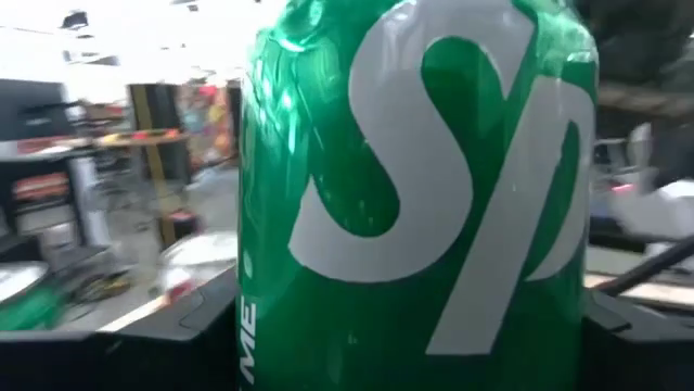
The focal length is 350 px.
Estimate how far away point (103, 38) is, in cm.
414.1
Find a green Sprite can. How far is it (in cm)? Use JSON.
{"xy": [420, 98], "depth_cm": 5.3}
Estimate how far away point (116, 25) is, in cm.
417.1
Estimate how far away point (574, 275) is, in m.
0.060
